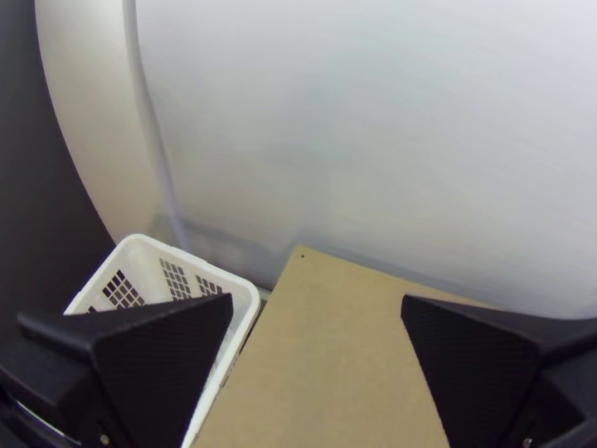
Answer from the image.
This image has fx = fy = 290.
Input: What distance is pixel (473,124) from the camera at?
A: 14.9 inches
B: 64.0 inches
C: 30.9 inches
Output: A
Input: How long would a straight line from pixel (515,130) to pixel (201,248) be?
A: 36.6 inches
B: 18.6 inches
Output: A
Input: what is distance of pixel (201,248) to the camera
A: 123.8 inches
B: 36.9 inches
C: 67.6 inches
D: 226.8 inches
Output: B
Input: I want to know how far pixel (100,104) is from the camera.
A: 24.3 inches
B: 12.3 inches
C: 3.2 inches
D: 6.3 inches
Output: A
Input: I want to know how far pixel (417,98) is from the camera.
A: 26.5 inches
B: 45.3 inches
C: 15.5 inches
Output: C
Input: What distance separates pixel (79,212) from the camera?
A: 38.5 inches
B: 63.0 inches
Output: A
Input: Is the distance from the camera to pixel (175,53) smaller than the distance from the camera to pixel (515,130)?
A: No
B: Yes
Output: A
